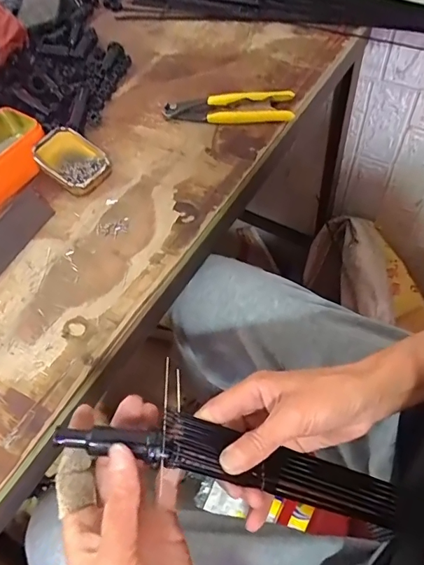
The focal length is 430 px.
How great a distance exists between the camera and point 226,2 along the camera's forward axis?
2.099 feet

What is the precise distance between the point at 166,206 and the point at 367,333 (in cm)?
26.5

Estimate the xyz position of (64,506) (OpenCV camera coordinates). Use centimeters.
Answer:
(-9.2, 14.1, 26.7)

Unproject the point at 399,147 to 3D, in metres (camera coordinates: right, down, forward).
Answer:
(0.330, -0.236, 0.748)

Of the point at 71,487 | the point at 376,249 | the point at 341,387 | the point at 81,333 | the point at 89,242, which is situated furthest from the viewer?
the point at 376,249

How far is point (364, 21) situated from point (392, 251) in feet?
1.569

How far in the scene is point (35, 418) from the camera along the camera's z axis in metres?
0.369

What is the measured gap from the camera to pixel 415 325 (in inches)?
35.58

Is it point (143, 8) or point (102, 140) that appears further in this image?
point (143, 8)

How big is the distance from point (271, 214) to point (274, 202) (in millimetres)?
55

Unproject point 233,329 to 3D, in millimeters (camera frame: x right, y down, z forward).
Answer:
(23, 51, 460)

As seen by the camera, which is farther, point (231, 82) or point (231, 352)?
point (231, 82)

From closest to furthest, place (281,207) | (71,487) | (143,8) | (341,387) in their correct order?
(71,487) < (341,387) < (143,8) < (281,207)

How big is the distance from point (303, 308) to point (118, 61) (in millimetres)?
433

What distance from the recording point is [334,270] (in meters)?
1.027

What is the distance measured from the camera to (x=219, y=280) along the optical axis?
0.464 meters

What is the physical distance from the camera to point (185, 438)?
28.9 centimetres

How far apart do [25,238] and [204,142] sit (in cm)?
23.5

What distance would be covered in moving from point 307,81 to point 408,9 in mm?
184

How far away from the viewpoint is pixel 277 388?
12.40 inches

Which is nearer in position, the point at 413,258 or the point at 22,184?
the point at 22,184

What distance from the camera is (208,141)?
514 mm

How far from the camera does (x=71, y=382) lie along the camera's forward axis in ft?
1.257
